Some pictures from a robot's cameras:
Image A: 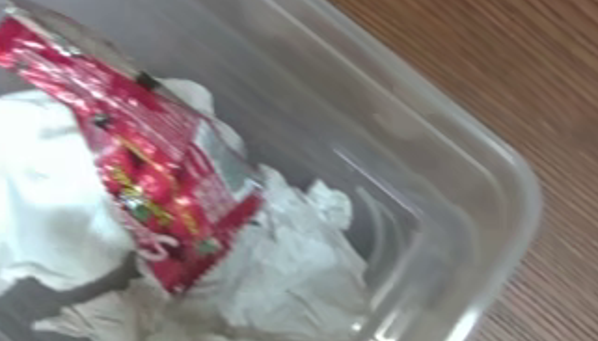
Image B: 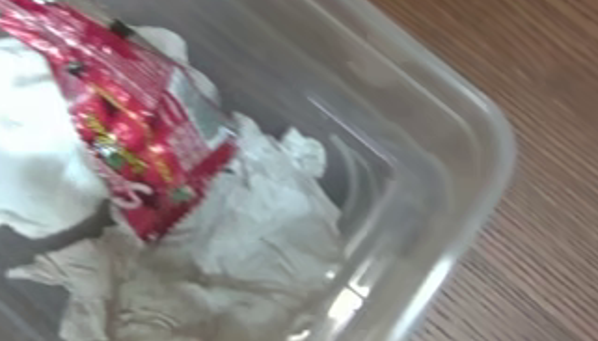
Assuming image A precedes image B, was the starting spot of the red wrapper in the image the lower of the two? Yes.
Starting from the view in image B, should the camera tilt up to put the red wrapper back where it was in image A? Yes.
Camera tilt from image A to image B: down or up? Down.
